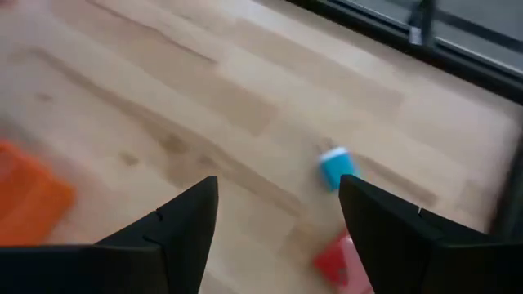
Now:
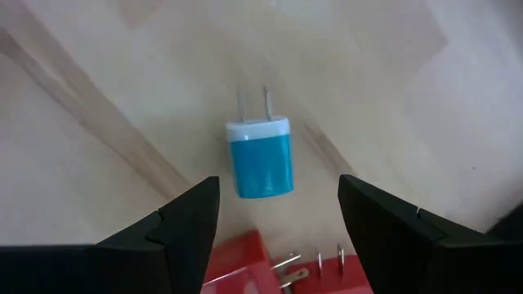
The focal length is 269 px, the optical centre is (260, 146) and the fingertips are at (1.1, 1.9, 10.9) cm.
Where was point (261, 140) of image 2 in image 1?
[335, 159]
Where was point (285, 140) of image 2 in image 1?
[347, 156]
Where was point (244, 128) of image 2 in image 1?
[324, 155]
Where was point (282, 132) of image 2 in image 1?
[343, 151]
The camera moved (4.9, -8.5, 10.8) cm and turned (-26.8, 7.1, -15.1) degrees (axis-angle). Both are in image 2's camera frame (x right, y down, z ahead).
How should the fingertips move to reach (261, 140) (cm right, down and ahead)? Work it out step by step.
In image 1: (335, 159)
Lens distortion: small
Without the rotation = (335, 159) rotated by (26.8, -7.1, 15.1) degrees = (315, 46)
Parallax in y = 46 - 140 = -94 px
Pixels from centre = 46 - 146 = -100 px
Depth = (focal length * move down - pixels from centre * move ahead) / parallax = (269 * (-8.5) - (-100) * 10.8) / (-94) = (-2286.5 - (-1080)) / (-94) = -1206.5 / (-94) = 12.8 cm
Right of the camera = (x - centre x) * depth / focal length = (261 - 260) * 12.8 / 269 = 0.0 cm
Down from the camera = (y - centre y) * depth / focal length = (140 - 146) * 12.8 / 269 = -0.3 cm
Offset = (right, down, depth) - fingertips = (0.0, -0.3, 12.8) - (1.1, 1.9, 10.9) = (-1.1, -2.2, 1.9) cm
If I closed now, would that point be between the fingertips? no
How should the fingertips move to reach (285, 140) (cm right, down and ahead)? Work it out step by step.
In image 1: (347, 156)
Lens distortion: small
Without the rotation = (347, 156) rotated by (26.8, -7.1, 15.1) degrees = (328, 46)
Parallax in y = 46 - 140 = -94 px
Pixels from centre = 46 - 146 = -100 px
Depth = (focal length * move down - pixels from centre * move ahead) / parallax = (269 * (-8.5) - (-100) * 10.8) / (-94) = (-2286.5 - (-1080)) / (-94) = -1206.5 / (-94) = 12.8 cm
Right of the camera = (x - centre x) * depth / focal length = (285 - 260) * 12.8 / 269 = 1.2 cm
Down from the camera = (y - centre y) * depth / focal length = (140 - 146) * 12.8 / 269 = -0.3 cm
Offset = (right, down, depth) - fingertips = (1.2, -0.3, 12.8) - (1.1, 1.9, 10.9) = (0.1, -2.2, 1.9) cm
If I closed now, would that point be between the fingertips? no
